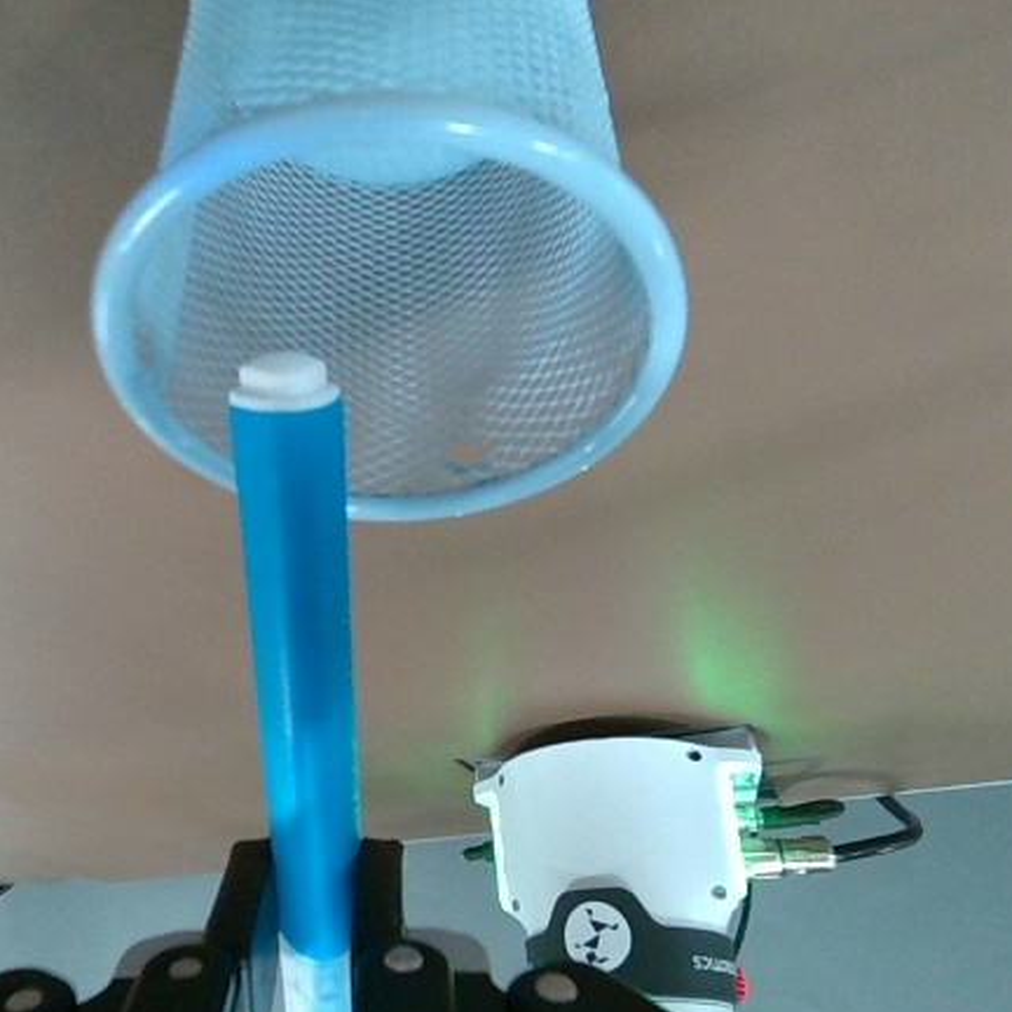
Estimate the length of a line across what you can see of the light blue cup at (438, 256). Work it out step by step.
Real size ≈ 7.8 cm
Opposite edges: (101, 256), (675, 256)
Size in the image = 675 - 101 = 574 px
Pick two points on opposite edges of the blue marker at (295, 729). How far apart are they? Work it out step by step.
Real size ≈ 1.4 cm
Opposite edges: (261, 731), (354, 727)
Size in the image = √((354 - 261)² + (731 - 727)²) = 93 px
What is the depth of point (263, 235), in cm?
19.3
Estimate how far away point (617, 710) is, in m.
0.528
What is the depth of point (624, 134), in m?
0.211
